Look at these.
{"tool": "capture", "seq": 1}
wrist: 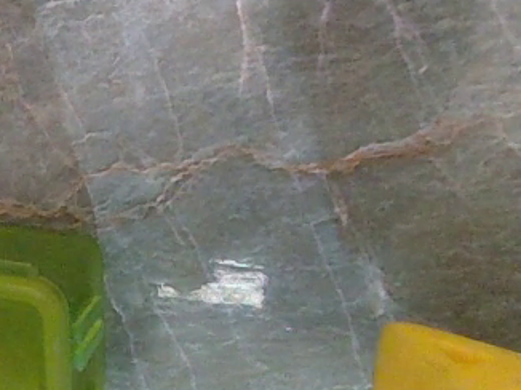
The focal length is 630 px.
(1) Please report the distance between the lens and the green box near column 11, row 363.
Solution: approximately 91 mm
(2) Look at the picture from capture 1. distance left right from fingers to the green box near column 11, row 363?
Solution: left: 23 mm
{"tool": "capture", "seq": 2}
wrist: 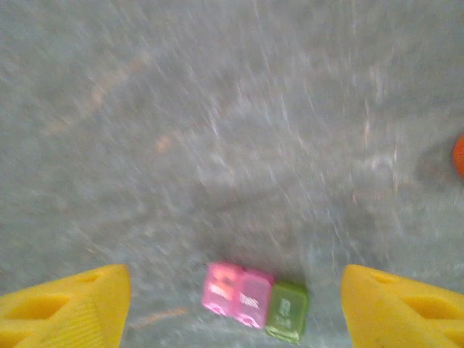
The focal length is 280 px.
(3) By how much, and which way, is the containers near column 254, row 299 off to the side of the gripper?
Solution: right: 15 mm
